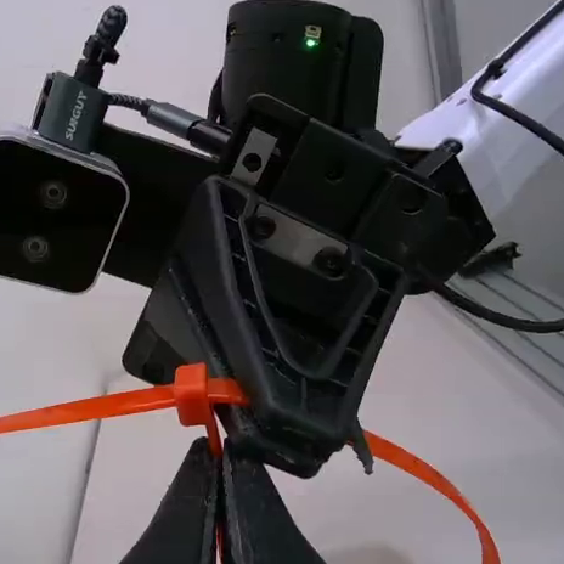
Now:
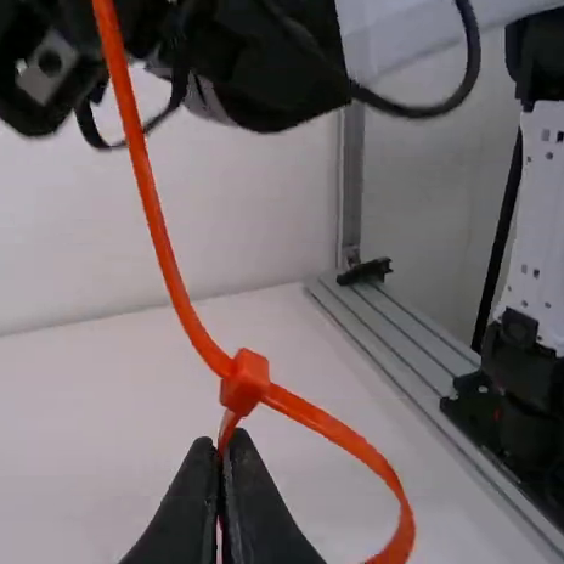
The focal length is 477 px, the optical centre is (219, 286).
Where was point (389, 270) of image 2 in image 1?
[517, 254]
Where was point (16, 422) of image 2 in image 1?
[180, 448]
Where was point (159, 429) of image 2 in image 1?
hidden
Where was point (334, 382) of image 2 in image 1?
[475, 383]
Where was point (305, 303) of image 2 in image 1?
[430, 301]
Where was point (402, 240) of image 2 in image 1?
[528, 217]
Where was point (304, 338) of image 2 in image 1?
[435, 339]
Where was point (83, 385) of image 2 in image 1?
hidden
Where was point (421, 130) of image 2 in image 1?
hidden
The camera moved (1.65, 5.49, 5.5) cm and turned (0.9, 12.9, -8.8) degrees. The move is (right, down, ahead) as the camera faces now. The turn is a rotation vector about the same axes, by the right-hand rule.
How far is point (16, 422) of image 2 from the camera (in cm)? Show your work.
In image 1: (180, 448)
Lens distortion: small
With the camera's turn undone = (180, 448) rotated by (-0.9, -12.9, 8.8) degrees = (41, 448)
Shift in y = 448 - 422 = 26 px
Pixels from centre = 448 - 286 = 162 px
Depth = (focal length · move down - pixels from centre · move ahead) / shift = (477 · 5.49 - 162 · 5.5) / 26 = (2618.73 - 891) / 26 = 1727.73 / 26 = 66.5 cm
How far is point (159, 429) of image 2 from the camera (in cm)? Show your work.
In image 1: hidden, so can't triangulate
Depth by eye ≈ 62.1 cm
